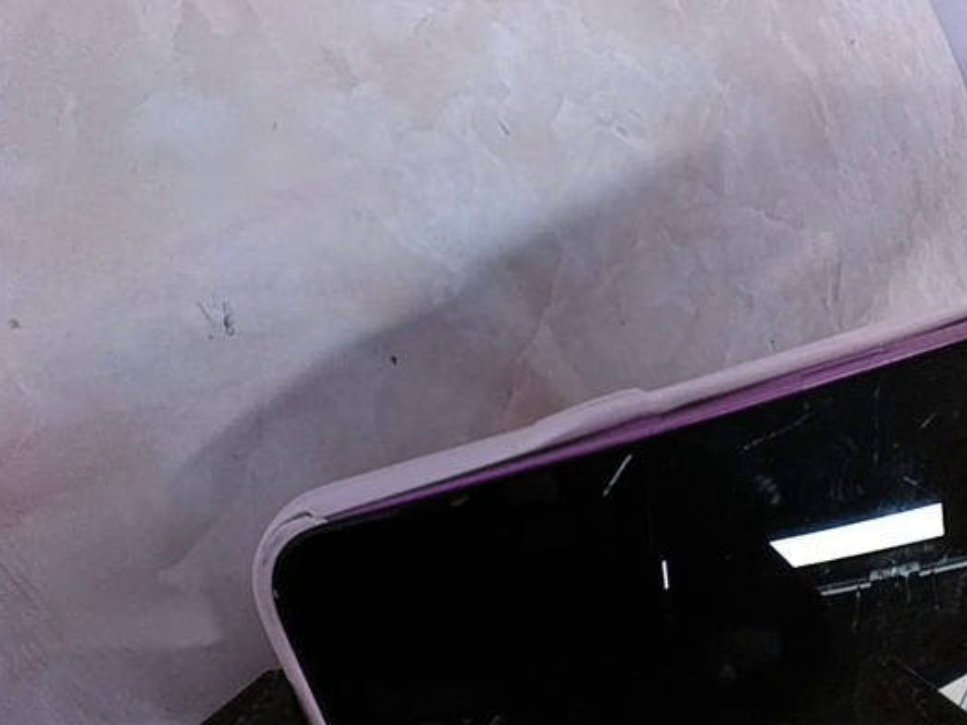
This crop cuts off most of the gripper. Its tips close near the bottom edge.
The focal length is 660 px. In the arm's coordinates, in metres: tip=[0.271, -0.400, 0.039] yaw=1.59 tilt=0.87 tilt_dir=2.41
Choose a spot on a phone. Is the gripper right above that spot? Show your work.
Phone: pixel (592, 629)
Spot straight below the gripper: (579, 709)
Error right in the picture ≈ -0.002 m
Error up in the picture ≈ 0.014 m
Picture right, in the arm's axes = (cos(yaw), sin(yaw)) = (cos(1.59), sin(1.59)) = (-0.019, 1.000)
Picture up, in the arm's axes = (-sin(yaw), cos(yaw)) = (-1.000, -0.019)
Move = error right * picture right + error up * picture up = -0.002 * (-0.019, 1.000) + 0.014 * (-1.000, -0.019) = (-0.014, -0.002) m
Target = tip + move = (0.271, -0.400) + (-0.014, -0.002) = (0.257, -0.402) m
Distance to move = sqrt((-0.014)^2 + (-0.002)^2) = 0.014 m
Lined up (within 0.02 m)? 0.014 < 0.02, so yes
